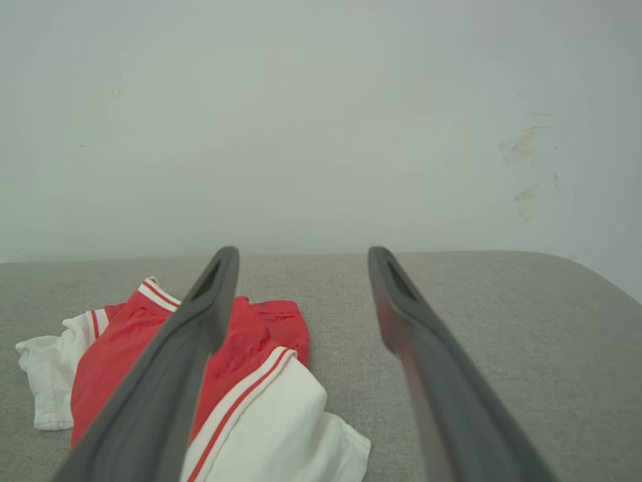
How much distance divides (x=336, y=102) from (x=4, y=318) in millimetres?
562

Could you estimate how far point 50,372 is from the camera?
23.6cm

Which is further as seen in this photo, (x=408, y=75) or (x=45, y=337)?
(x=408, y=75)

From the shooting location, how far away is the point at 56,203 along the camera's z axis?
66.7 cm

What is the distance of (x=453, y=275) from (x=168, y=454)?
1.322 ft

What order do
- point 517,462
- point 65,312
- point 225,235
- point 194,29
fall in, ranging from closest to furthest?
point 517,462, point 65,312, point 194,29, point 225,235

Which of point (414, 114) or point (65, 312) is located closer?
point (65, 312)

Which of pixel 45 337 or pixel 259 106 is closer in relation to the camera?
pixel 45 337

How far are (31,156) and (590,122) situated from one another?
1.06 meters

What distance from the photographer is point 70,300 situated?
0.38m

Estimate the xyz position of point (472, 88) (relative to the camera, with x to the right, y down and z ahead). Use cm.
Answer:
(25.1, -25.3, 55.0)

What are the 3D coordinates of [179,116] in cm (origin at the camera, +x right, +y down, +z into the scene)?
(-26.2, -23.0, 58.5)

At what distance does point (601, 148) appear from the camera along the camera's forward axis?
578mm

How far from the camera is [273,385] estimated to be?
0.22 meters

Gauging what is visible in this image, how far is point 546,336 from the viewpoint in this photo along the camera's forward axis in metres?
0.31

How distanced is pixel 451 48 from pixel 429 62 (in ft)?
0.12

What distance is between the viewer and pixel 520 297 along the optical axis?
37.0 centimetres

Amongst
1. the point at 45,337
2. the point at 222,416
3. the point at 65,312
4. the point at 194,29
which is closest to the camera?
the point at 222,416

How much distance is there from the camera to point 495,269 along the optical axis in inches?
16.85

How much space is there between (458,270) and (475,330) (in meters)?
0.12

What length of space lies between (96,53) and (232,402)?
65.4 centimetres

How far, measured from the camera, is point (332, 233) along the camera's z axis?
2.190 feet

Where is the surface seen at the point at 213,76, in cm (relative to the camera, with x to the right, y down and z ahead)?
(-18.8, -28.8, 55.6)
